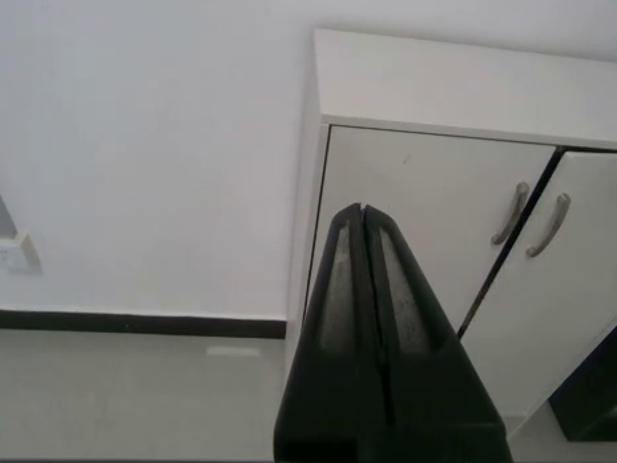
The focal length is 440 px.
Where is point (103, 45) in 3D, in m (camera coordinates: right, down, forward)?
(-0.292, -0.264, 0.633)

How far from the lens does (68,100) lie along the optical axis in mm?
683

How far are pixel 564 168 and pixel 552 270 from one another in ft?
0.563

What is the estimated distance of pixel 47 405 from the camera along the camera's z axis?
936 mm

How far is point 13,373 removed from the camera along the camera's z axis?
0.977 m

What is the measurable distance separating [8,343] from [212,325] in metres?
0.462

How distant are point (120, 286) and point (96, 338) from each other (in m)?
0.178

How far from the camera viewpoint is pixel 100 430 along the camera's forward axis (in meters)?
0.907

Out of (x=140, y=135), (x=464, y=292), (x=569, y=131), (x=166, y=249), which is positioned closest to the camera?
(x=569, y=131)

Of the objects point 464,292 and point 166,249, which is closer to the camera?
point 464,292

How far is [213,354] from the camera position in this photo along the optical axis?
1039 millimetres

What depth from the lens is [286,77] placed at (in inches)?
26.17

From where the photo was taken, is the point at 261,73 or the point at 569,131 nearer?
the point at 569,131

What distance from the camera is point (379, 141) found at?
41.7 centimetres

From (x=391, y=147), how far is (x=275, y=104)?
1.059 ft

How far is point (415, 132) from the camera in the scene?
0.413 meters

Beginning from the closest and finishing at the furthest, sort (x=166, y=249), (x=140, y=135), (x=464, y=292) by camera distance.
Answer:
1. (x=464, y=292)
2. (x=140, y=135)
3. (x=166, y=249)

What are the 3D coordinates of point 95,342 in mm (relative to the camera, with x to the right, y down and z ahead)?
(-501, 261, 1035)

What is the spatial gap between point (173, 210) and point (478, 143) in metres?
0.586

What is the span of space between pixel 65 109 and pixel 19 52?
0.304 feet

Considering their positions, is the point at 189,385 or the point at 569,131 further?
the point at 189,385

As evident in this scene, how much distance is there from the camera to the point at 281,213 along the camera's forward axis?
0.838 meters

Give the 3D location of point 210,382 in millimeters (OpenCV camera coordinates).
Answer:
(-222, 344, 993)
